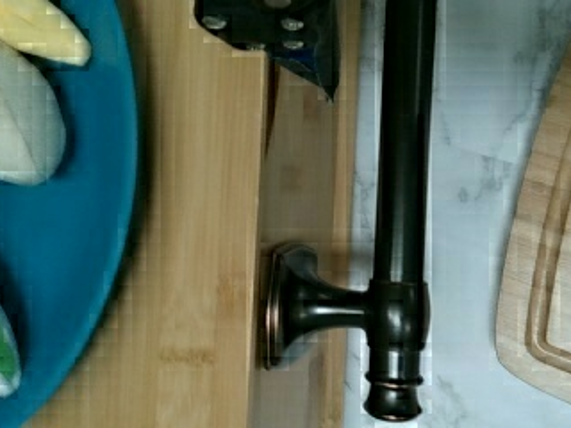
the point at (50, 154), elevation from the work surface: 6 inches.
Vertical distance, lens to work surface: 12 inches.
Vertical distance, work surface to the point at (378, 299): 4 inches.
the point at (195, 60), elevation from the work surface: 5 inches.
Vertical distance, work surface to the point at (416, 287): 3 inches.
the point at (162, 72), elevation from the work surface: 5 inches.
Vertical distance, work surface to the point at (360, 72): 0 inches.
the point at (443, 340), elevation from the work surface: 0 inches.
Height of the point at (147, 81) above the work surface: 5 inches.
